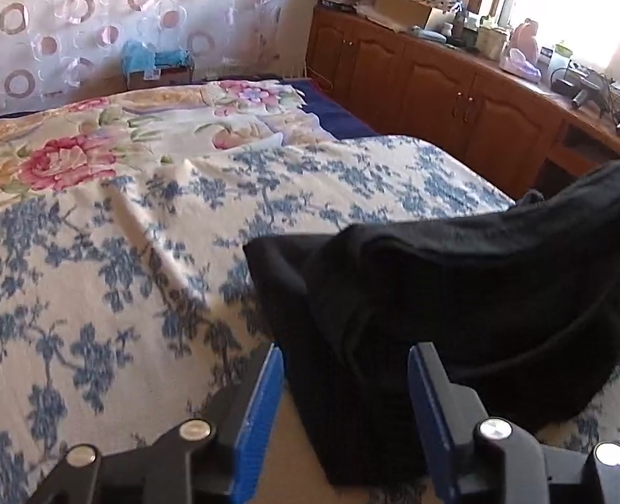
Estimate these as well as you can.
Question: From the camera's point of view, is pixel x=499, y=109 or pixel x=34, y=167 farther away?
(A) pixel x=499, y=109
(B) pixel x=34, y=167
Answer: (A) pixel x=499, y=109

Question: Distance of pixel x=319, y=110 from the lens?
(A) 0.770 meters
(B) 0.309 meters
(C) 0.488 meters
(D) 1.216 meters
Answer: (D) 1.216 meters

Question: depth of pixel x=471, y=205 relative to pixel x=379, y=393, how much more
(A) 0.203 meters
(B) 0.456 meters
(C) 0.304 meters
(D) 0.684 meters
Answer: (A) 0.203 meters

Question: What's the camera depth reading for pixel x=369, y=84?
(A) 1.759 meters
(B) 0.956 meters
(C) 5.961 meters
(D) 3.239 meters
Answer: (A) 1.759 meters

Question: depth from camera for pixel x=92, y=194
(A) 0.071 meters
(B) 0.289 meters
(C) 0.143 meters
(D) 0.584 meters
Answer: (B) 0.289 meters

